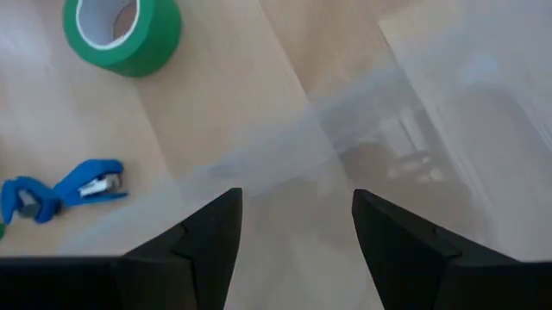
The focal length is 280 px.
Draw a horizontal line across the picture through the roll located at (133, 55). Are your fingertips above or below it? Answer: The fingertips appear below the roll located at (133, 55) in the picture.
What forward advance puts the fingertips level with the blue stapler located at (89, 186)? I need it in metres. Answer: Approx. 0.051 m.
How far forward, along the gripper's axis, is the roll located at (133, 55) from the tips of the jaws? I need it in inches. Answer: That'd be 2.6 in.
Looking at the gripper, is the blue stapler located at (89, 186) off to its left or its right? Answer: Should be left.
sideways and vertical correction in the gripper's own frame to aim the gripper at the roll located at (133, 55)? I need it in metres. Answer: It's 0.088 m to the left and 0.054 m up in the gripper's frame.
